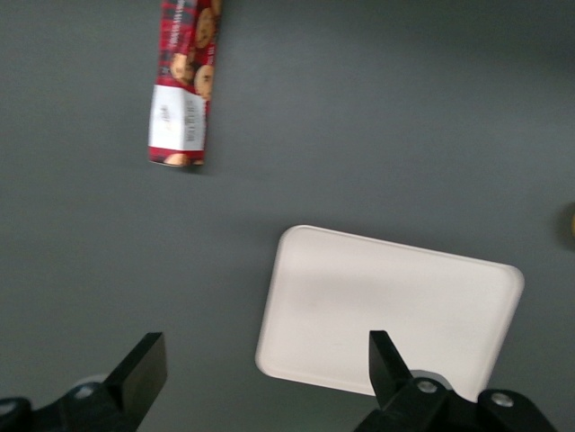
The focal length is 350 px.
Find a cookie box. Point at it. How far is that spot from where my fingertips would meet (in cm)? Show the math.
Where the fingertips would meet: at (264, 332), depth: about 16.3 cm
Cookie box: at (185, 86), depth: about 44.7 cm
Ahead = object depth - fingertip depth = 44.7 - 16.3 = 28.4 cm
Right of the fingertips: about -12.3 cm
Down from the fingertips: about -22.4 cm
Distance = sqrt(ahead^2 + right^2 + down^2) = sqrt(28.4^2 + (-12.3)^2 + (-22.4)^2) = 38.2 cm
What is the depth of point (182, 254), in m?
0.549
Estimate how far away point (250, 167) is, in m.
0.520
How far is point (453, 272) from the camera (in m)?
0.550
